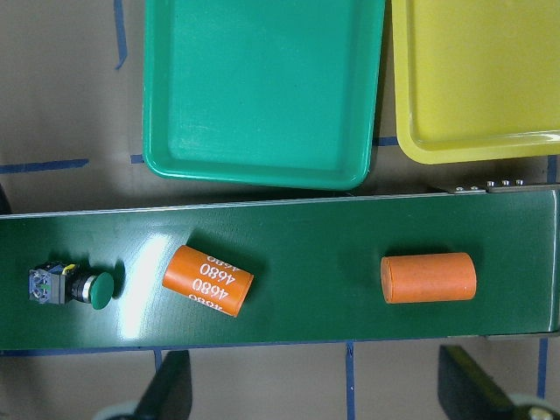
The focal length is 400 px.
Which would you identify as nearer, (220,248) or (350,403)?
(220,248)

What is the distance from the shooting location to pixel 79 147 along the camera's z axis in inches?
19.03

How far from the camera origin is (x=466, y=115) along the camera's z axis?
1.501 feet

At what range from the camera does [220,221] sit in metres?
0.417

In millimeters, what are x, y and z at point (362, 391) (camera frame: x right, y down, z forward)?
(99, 237, 518)

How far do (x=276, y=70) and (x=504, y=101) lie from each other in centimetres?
25.8

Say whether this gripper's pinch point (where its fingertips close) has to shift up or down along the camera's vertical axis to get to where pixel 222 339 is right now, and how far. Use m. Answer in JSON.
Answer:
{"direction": "down", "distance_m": 0.082}

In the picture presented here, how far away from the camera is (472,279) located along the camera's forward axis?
14.88 inches

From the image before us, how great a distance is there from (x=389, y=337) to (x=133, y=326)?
275 millimetres

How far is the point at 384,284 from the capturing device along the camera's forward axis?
40.6 cm

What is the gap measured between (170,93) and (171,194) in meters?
0.118

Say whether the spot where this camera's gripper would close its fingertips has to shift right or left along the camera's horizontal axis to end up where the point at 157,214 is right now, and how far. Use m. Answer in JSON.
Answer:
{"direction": "left", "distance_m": 0.143}

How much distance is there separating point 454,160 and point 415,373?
0.272 m

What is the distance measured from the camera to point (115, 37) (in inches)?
18.15

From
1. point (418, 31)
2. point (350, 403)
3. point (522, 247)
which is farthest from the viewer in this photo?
point (350, 403)

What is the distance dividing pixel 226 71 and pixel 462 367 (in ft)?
1.345

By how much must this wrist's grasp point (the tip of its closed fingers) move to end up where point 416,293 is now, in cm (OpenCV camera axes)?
(11.5, 2.3, 22.8)

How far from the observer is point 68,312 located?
1.437ft

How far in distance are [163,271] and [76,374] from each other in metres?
0.234

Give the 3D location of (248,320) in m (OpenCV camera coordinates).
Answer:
(-0.039, 0.121, 0.432)

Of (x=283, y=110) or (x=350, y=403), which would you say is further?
(x=350, y=403)

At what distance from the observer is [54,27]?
0.462 meters

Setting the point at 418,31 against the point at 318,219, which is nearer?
the point at 318,219

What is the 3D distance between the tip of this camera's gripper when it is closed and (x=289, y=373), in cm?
39.0

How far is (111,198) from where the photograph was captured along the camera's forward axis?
49.2cm

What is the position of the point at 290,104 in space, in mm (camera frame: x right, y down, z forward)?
(6, -118, 464)

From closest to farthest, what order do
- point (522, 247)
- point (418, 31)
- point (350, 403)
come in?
point (522, 247) → point (418, 31) → point (350, 403)
